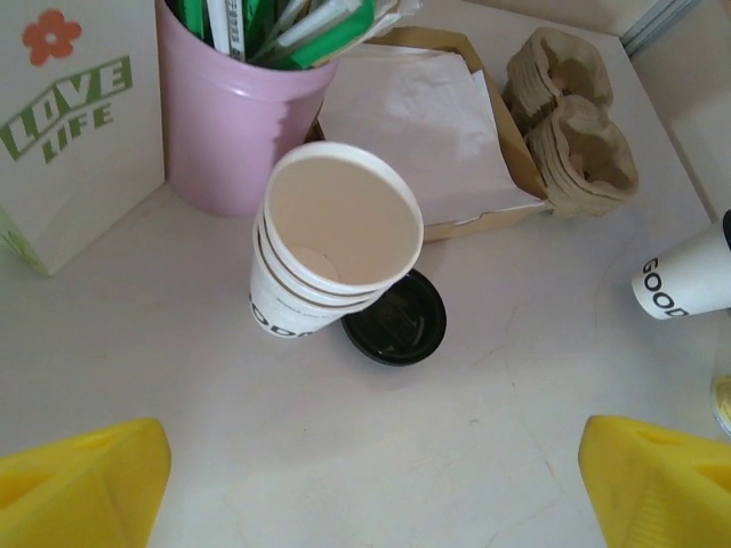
Dragging a cursor across the photo from the right edge to the left edge, which would it pass first, the cup or the loose black lid?
A. the cup
B. the loose black lid
-> A.
If the cup is handed over to where the loose black lid sits, which way does it travel in the image, right or left?
A. right
B. left
-> B.
